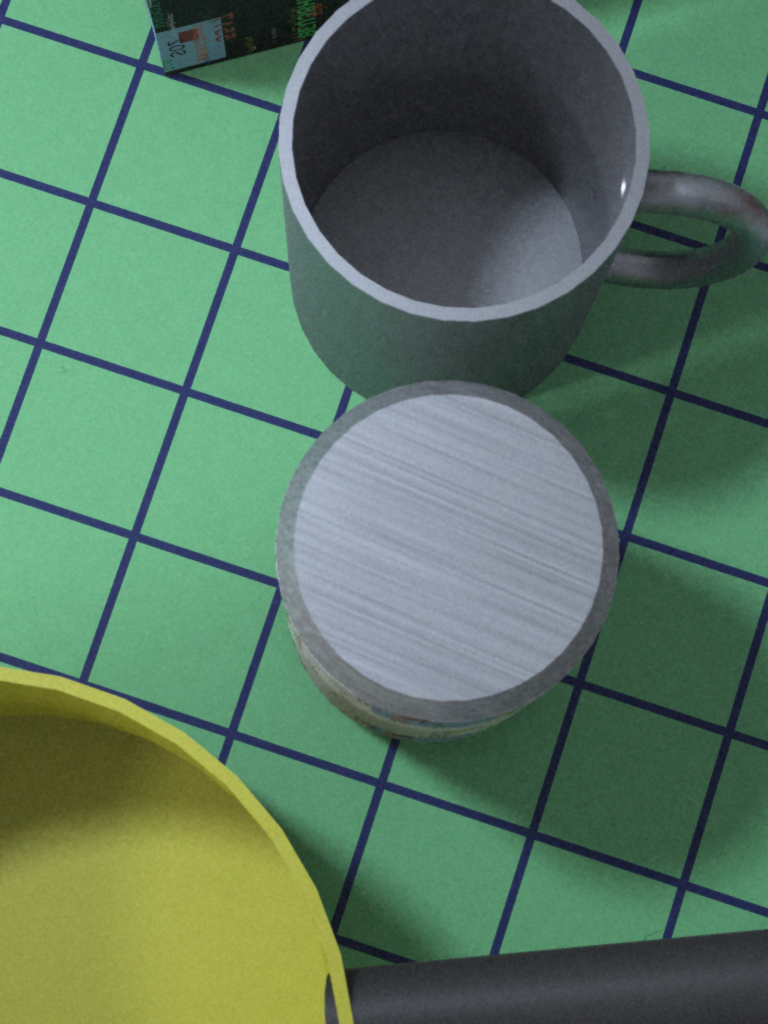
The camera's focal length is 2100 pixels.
Estimate, in the real 3D scene, the distance from the mug @ (476, 191) to the can @ (444, 558).
Close to 156mm.

Of the can @ (444, 558) and the mug @ (476, 191), which one is farther from the camera?
The mug is the more distant one.

How far from the camera would you say the surface at (229, 993) is?
I'd say 536mm.

Please tell me the depth of the surface at (763, 262) as seen from the camera.
Estimated at 573mm.

Camera-to-surface at (168, 911) range?
Somewhere near 539mm.

What depth does the camera see the surface at (645, 326) at?
Looks like 569mm.

